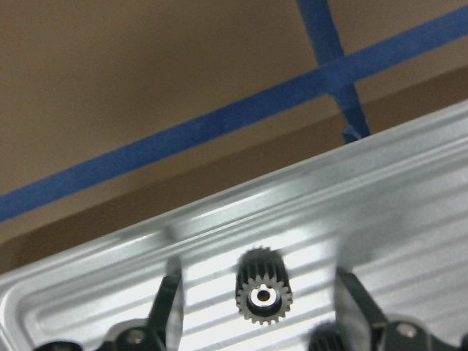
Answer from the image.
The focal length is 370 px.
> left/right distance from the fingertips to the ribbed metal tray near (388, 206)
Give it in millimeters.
right 48 millimeters
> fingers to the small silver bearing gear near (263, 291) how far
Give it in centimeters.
1.8 centimeters
